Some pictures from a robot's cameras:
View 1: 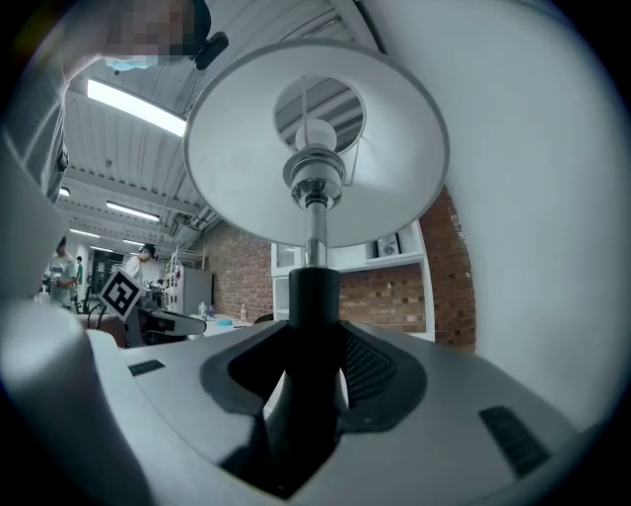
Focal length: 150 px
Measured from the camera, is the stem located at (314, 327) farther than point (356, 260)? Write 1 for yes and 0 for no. 0
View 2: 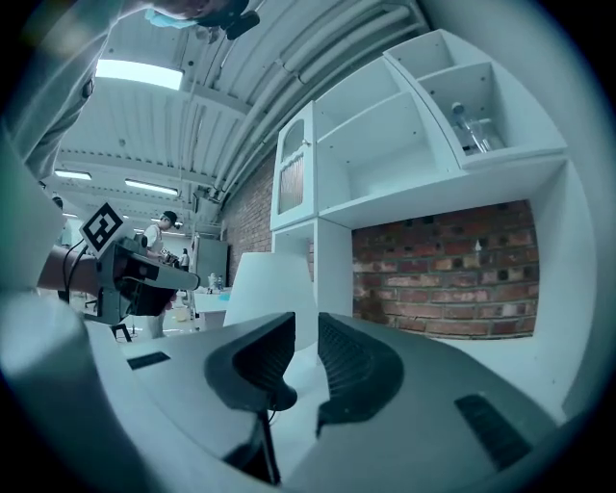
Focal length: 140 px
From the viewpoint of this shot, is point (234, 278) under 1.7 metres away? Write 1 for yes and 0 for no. 0
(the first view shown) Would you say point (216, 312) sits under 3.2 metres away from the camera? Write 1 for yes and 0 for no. 1
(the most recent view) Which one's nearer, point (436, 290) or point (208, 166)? Point (436, 290)
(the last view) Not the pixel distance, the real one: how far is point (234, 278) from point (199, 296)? Roughly 0.81 metres
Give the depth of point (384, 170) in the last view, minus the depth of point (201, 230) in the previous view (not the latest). -2.68 metres
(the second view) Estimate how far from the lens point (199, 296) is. Roughly 1.29 metres
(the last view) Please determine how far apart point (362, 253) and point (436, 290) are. Roughly 0.35 metres
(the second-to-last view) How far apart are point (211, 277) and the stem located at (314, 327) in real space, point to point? Roughly 3.10 metres
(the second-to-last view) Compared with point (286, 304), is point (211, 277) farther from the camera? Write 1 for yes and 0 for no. 1
